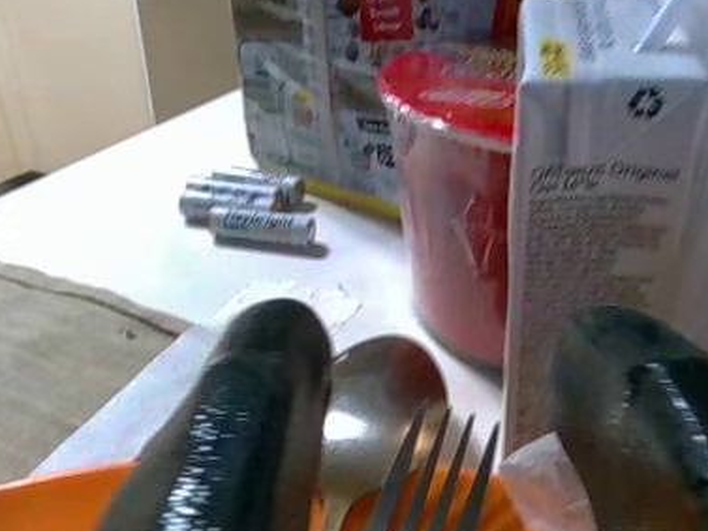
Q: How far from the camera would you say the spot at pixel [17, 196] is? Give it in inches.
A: about 14.8 in
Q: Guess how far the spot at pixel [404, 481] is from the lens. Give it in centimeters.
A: about 18.1 cm
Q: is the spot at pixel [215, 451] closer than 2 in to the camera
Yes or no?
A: no
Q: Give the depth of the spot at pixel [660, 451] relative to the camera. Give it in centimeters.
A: about 7.2 cm
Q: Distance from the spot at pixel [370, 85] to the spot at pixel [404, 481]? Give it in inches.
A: about 7.0 in
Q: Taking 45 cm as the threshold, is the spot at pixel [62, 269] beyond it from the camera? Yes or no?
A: no
